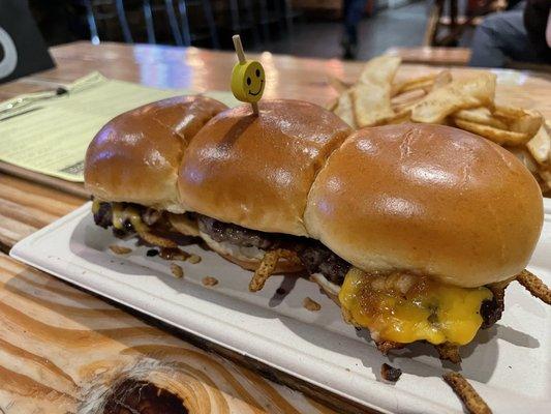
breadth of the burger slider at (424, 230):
8.6 cm
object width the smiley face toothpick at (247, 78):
1.4 cm
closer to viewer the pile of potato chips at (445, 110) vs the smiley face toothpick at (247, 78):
The smiley face toothpick
